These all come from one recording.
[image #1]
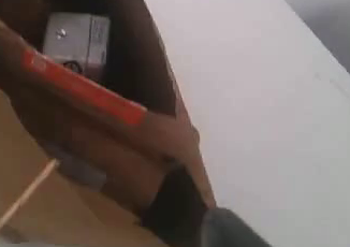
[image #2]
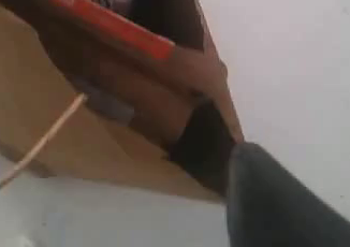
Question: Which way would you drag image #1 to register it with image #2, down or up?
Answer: up

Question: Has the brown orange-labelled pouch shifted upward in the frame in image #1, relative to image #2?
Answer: no

